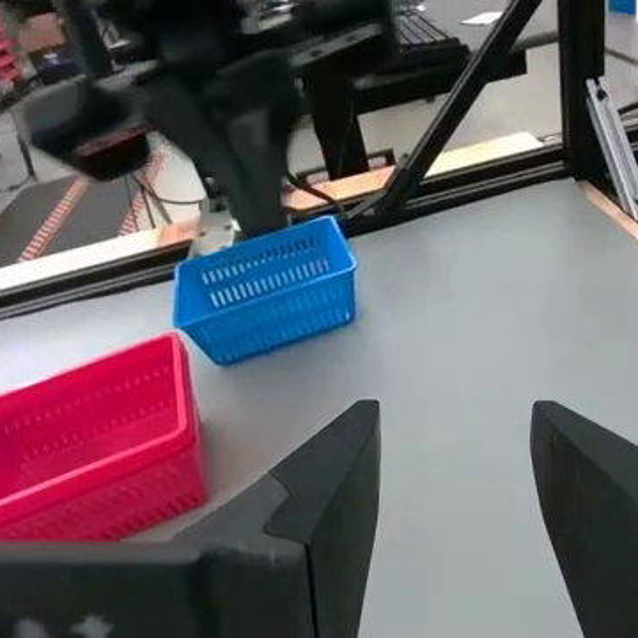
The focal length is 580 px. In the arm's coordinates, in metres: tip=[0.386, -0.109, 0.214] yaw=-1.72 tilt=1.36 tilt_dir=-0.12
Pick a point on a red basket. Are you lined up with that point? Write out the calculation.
Red basket: pixel (36, 493)
Going straight down, the gripper lands: below the image
Offset right in the image ~ -0.236 m
Offset up in the image ~ 0.131 m
Image right, in the arm's axes = (cos(yaw), sin(yaw)) = (cos(-1.72), sin(-1.72)) = (-0.149, -0.989)
Image up, in the arm's axes = (-sin(yaw), cos(yaw)) = (0.989, -0.149)
Move = offset right * image right + offset up * image up = -0.236 * (-0.149, -0.989) + 0.131 * (0.989, -0.149) = (0.165, 0.214) m
Target = tip + move = (0.386, -0.109) + (0.165, 0.214) = (0.551, 0.105) m
Length of the move = sqrt(0.165**2 + 0.214**2) = 0.270 m
Lined up (within 0.02 m)? 0.270 >= 0.02, so no
